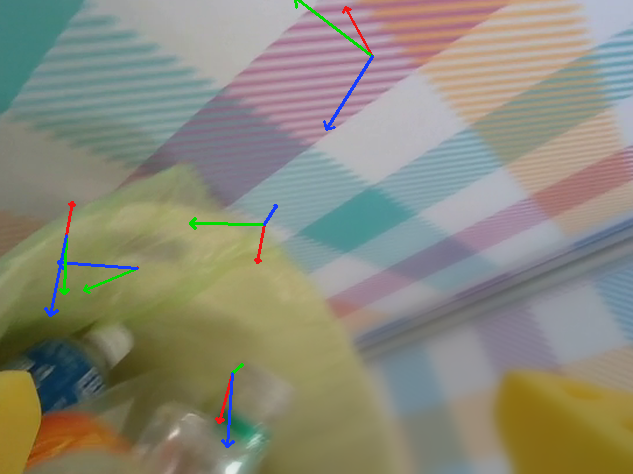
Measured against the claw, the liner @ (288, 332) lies right.
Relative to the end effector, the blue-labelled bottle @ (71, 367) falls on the left.
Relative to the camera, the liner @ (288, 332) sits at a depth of 32.6 cm.
